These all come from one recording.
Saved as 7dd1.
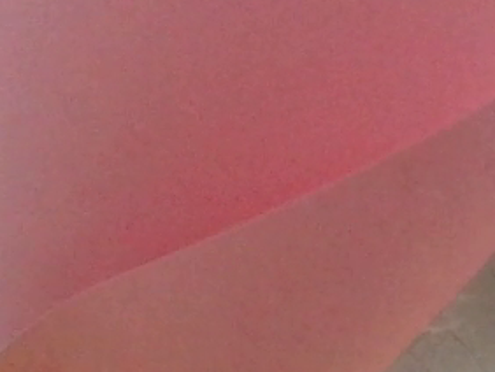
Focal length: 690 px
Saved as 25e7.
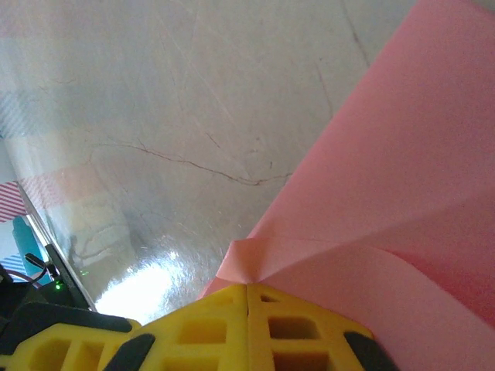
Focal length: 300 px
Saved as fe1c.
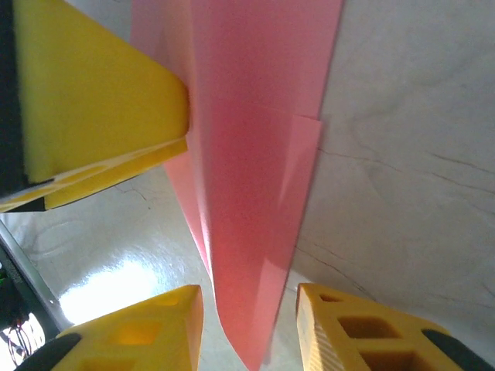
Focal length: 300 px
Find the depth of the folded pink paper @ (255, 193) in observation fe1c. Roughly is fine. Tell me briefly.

10 cm.

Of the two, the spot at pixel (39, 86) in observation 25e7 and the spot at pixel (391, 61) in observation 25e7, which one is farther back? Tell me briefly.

The farther one is the spot at pixel (39, 86) in observation 25e7.

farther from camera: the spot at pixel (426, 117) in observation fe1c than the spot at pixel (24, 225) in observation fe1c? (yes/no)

no

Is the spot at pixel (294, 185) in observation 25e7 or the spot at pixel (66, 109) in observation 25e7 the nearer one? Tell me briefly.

Should be the spot at pixel (294, 185) in observation 25e7.

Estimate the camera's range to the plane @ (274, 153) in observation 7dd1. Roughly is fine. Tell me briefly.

Approximately 8 cm.

